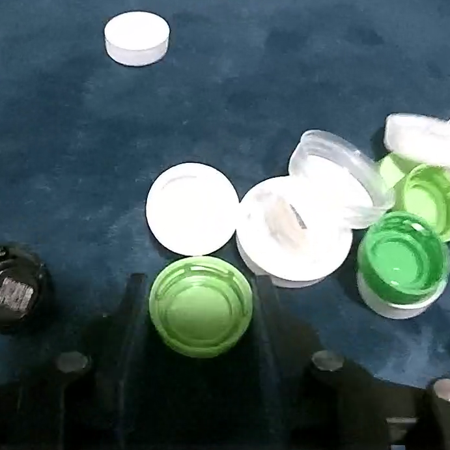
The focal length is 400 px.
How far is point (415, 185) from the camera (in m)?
0.141
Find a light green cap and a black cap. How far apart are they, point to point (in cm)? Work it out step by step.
Light green cap: at (201, 307), depth ≈ 11.9 cm
Black cap: at (6, 289), depth ≈ 12.5 cm
Gap across the image ≈ 6.8 cm
Depth gap = 12.5 − 11.9 = 0.6 cm
Total distance = √(gap across the image² + depth gap²) = √(6.8² + 0.6²) = 6.8 cm
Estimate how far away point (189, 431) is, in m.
0.113
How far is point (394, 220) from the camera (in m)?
0.129
